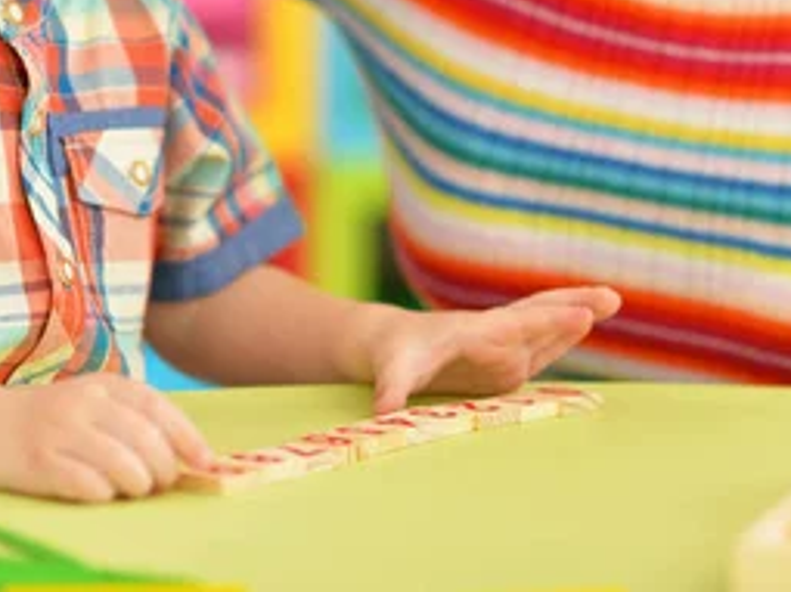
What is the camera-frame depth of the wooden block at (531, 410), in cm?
146.1
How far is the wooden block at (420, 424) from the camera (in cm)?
143.6
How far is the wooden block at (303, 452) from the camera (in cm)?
138.8
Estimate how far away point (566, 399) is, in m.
1.480
